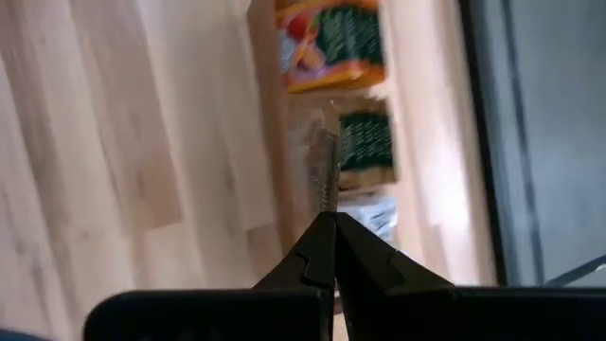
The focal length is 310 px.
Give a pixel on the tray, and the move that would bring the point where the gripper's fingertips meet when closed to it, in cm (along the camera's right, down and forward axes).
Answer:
[268,123], offset (-4.3, -6.0, 15.7)

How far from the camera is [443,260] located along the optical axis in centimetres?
33.3

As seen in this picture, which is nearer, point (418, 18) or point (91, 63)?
point (91, 63)

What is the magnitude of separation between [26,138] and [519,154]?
59.69 inches

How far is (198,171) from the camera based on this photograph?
0.246 metres

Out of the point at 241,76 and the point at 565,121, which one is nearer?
the point at 241,76

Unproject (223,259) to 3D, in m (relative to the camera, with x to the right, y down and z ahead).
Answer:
(-0.068, 0.071, 0.254)

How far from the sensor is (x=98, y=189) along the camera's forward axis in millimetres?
221

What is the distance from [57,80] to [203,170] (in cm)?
11.5

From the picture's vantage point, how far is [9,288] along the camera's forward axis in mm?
203

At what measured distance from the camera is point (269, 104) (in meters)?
0.267

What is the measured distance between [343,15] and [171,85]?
0.140 meters

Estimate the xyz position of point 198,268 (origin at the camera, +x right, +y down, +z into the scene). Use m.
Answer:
(-0.086, 0.077, 0.247)

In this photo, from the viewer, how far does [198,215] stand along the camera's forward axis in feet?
0.808

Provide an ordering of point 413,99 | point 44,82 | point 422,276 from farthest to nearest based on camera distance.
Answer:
point 413,99
point 44,82
point 422,276

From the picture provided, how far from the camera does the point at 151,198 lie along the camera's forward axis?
0.234 metres

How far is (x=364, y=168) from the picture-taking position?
224 mm

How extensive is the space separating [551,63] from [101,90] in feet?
5.677
